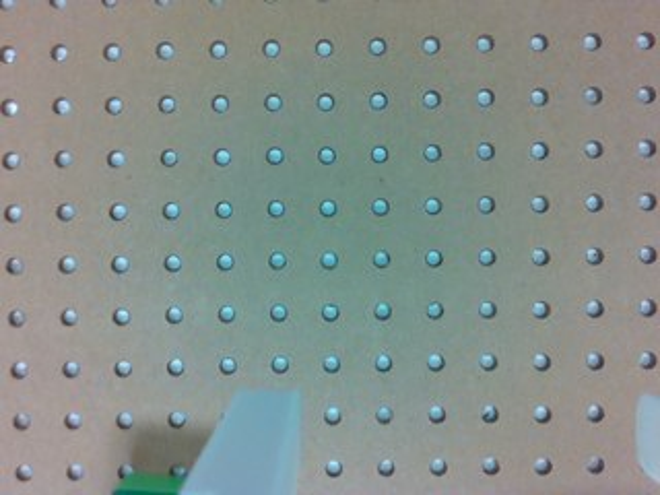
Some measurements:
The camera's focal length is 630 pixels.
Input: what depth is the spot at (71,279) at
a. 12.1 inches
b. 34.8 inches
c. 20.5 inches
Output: a.
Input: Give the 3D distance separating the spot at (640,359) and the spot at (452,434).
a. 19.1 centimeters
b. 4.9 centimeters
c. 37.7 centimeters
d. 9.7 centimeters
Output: d.
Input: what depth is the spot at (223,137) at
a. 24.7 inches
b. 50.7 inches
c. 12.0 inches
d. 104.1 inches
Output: c.
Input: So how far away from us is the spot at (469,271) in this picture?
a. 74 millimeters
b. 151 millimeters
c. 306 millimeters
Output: c.
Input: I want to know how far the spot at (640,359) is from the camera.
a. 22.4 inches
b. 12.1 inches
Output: b.
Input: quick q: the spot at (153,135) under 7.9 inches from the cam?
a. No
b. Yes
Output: a.
